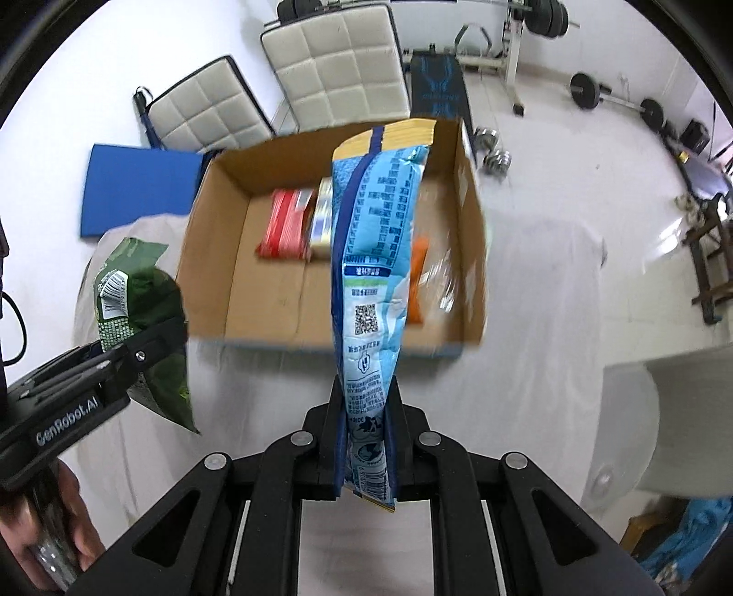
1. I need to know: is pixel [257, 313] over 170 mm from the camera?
yes
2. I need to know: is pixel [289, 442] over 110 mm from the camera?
no
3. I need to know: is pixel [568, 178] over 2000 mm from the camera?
no
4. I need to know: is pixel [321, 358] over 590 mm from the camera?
no
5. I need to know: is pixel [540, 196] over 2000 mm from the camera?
no
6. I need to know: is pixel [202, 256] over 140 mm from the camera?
yes
